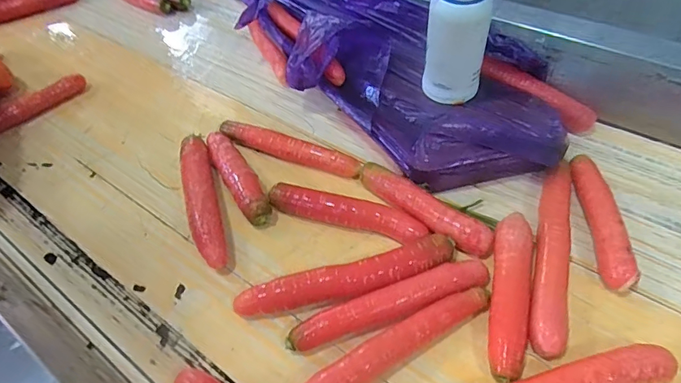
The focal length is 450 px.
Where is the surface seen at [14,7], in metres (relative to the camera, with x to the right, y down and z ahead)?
(-0.787, -0.444, 1.080)

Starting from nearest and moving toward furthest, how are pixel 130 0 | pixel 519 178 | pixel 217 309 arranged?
pixel 217 309
pixel 519 178
pixel 130 0

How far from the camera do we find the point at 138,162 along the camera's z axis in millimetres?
715

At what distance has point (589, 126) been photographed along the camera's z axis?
0.656m

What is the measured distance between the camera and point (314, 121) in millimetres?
754

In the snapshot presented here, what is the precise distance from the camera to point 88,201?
2.216 feet

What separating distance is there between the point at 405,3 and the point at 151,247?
1.857ft

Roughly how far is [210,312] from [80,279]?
0.632 feet

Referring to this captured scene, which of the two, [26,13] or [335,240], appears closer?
[335,240]

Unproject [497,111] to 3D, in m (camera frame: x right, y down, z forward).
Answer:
(0.224, -0.115, 0.637)

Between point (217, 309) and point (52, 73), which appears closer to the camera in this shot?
point (217, 309)

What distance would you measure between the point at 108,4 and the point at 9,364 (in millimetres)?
1132

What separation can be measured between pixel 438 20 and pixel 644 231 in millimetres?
370

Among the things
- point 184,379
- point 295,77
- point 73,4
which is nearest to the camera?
point 184,379

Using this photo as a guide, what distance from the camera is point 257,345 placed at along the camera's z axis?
0.493 meters

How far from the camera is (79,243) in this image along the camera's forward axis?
0.621 meters

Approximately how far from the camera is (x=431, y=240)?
52.9 centimetres

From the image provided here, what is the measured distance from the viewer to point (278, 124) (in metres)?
0.750

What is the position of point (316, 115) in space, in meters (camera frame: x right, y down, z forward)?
(-0.041, -0.129, 0.762)

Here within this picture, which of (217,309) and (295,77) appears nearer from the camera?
(217,309)

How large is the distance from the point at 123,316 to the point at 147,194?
196mm

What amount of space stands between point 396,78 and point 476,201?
235 millimetres

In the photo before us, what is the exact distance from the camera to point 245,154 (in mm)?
705
